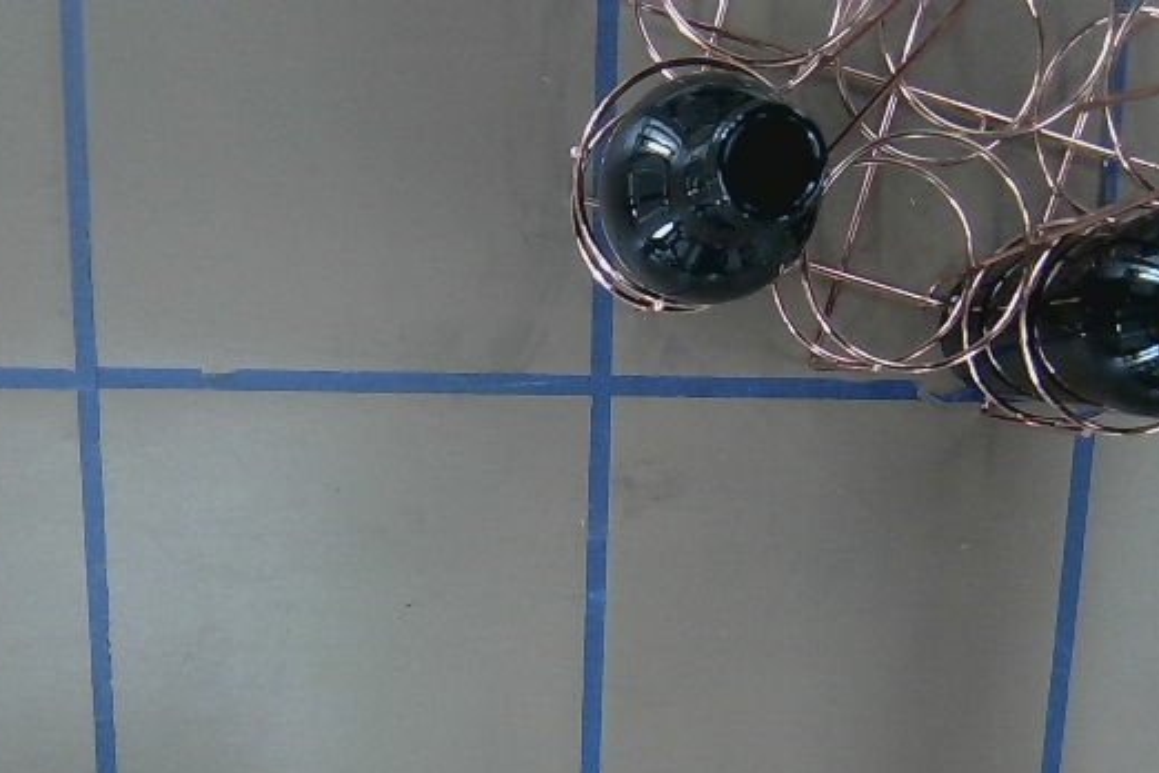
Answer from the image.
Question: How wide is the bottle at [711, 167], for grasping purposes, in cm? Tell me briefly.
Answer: Best guess: 7.0 cm.

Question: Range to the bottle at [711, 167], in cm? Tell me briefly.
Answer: 24.1 cm.

